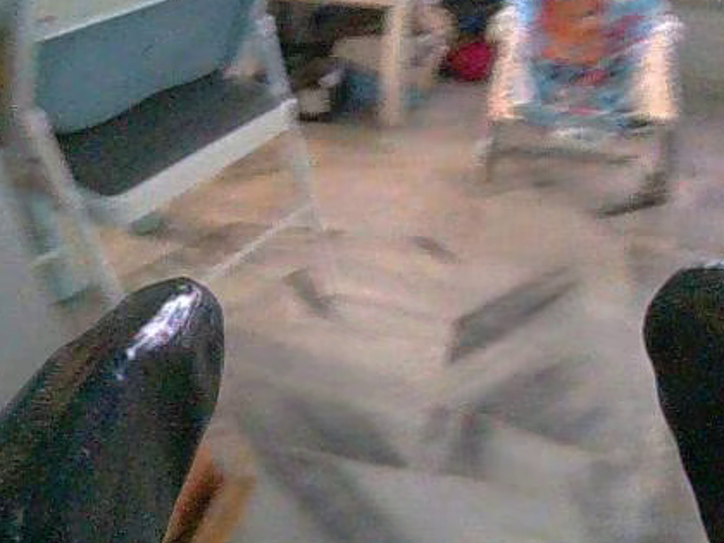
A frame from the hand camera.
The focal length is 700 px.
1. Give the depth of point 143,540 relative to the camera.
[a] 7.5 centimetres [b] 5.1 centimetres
[a] 7.5 centimetres
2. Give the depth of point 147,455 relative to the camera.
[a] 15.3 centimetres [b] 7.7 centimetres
[b] 7.7 centimetres
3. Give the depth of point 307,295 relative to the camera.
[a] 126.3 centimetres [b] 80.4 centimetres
[a] 126.3 centimetres
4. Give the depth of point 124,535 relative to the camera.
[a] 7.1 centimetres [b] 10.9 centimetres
[a] 7.1 centimetres
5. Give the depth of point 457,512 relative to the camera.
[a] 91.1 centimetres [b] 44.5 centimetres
[a] 91.1 centimetres
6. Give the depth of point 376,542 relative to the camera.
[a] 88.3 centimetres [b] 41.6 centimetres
[a] 88.3 centimetres
